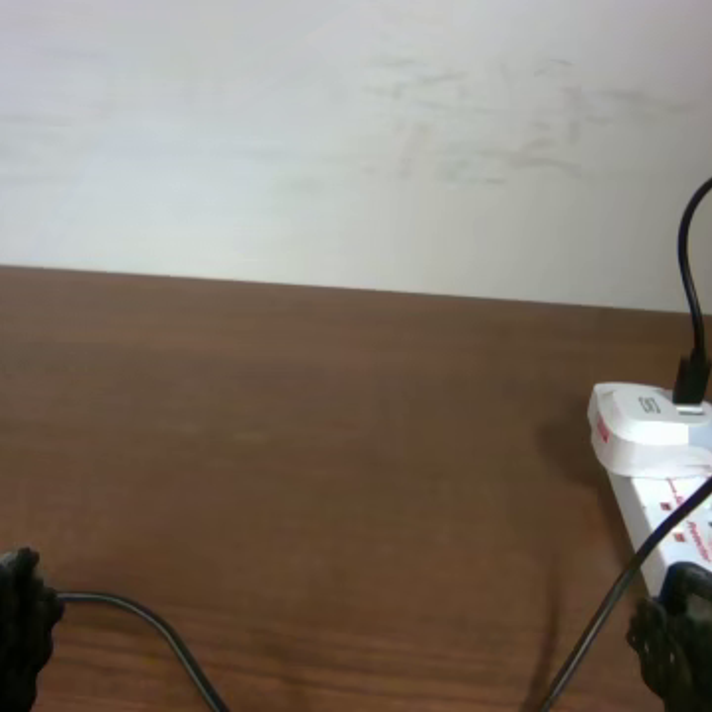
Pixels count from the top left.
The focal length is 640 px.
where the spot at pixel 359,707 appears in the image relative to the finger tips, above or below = below
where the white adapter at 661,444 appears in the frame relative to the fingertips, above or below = above
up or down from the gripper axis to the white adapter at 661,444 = down
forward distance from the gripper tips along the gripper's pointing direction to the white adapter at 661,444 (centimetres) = 22.0
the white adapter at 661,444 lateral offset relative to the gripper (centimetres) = 16.2 to the right
